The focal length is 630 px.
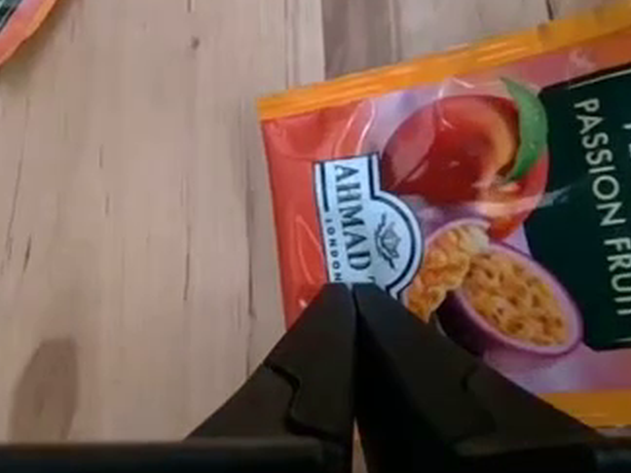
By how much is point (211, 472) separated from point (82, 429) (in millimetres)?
93

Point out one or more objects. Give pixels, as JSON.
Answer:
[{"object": "orange peach-and-passion-fruit tea sachet", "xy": [552, 218]}]

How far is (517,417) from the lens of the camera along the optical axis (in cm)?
6.4

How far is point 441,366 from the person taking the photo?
7.5 centimetres

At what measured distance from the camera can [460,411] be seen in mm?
65

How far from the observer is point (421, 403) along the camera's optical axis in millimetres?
67

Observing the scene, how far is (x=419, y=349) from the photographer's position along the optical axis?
3.14 inches

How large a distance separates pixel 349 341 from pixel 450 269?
0.025 meters

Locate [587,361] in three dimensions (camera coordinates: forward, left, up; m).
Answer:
(0.092, -0.039, -0.018)

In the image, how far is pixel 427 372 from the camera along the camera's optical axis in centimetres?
7.3

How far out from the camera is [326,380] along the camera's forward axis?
0.234ft

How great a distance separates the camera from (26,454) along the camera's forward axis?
0.115 feet

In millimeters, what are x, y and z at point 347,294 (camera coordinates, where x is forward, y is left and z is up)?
(99, -5, -9)
